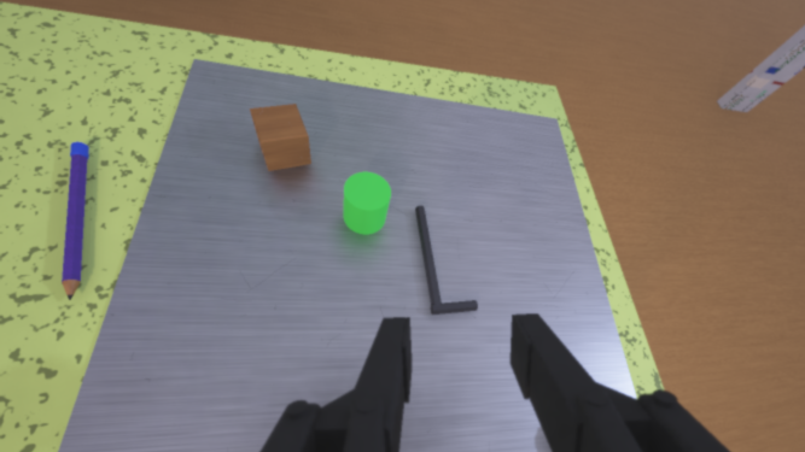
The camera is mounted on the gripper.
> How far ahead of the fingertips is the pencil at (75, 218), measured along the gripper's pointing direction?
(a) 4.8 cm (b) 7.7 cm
b
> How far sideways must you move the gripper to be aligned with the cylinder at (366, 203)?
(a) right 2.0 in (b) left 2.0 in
b
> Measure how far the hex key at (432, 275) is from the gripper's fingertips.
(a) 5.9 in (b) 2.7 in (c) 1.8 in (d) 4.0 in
d
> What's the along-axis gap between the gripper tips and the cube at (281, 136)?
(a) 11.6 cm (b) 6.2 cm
a
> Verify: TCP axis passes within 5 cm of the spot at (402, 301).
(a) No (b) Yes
b
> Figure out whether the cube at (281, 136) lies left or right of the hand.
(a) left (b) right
a
